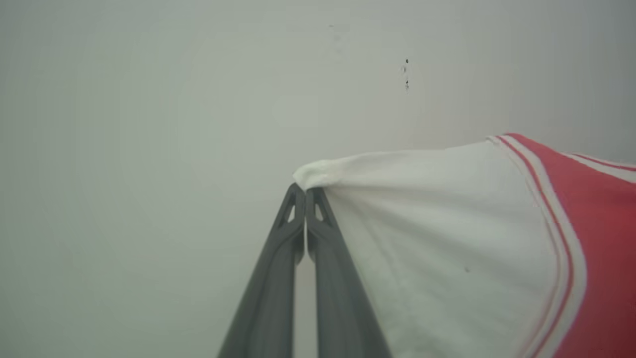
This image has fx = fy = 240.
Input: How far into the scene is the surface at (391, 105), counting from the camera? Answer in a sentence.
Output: From the viewpoint of this photo, the surface at (391, 105) is 560 millimeters away.
